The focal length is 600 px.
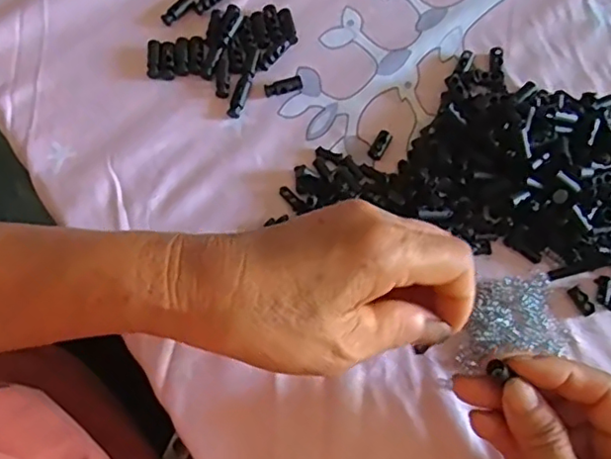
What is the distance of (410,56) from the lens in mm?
399

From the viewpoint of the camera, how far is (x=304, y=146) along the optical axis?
0.376m

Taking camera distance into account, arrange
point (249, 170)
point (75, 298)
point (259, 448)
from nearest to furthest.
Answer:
1. point (75, 298)
2. point (259, 448)
3. point (249, 170)

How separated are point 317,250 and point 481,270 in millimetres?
150

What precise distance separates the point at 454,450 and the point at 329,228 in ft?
0.509

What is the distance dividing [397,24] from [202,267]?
0.251 m

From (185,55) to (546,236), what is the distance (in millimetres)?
252

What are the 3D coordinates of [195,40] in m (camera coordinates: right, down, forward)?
(-0.072, -0.124, 0.390)

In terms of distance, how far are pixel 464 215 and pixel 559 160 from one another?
0.065 m

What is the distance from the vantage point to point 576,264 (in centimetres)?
35.6

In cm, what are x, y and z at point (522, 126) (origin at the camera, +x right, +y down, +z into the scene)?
(12.9, -6.1, 35.4)

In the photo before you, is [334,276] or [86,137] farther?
[86,137]

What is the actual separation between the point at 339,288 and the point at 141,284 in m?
0.078

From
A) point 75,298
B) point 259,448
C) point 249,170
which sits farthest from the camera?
point 249,170

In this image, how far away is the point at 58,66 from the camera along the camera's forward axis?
1.279ft

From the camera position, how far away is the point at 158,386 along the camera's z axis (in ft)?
1.081

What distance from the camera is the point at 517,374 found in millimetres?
276

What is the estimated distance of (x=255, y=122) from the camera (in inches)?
15.12

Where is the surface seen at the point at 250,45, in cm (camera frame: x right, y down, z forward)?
(-3.6, -12.1, 39.3)

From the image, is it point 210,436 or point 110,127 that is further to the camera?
point 110,127

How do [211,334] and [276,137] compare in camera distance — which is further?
[276,137]

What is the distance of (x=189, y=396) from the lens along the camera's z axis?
1.070ft

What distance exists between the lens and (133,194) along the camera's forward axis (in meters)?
0.364
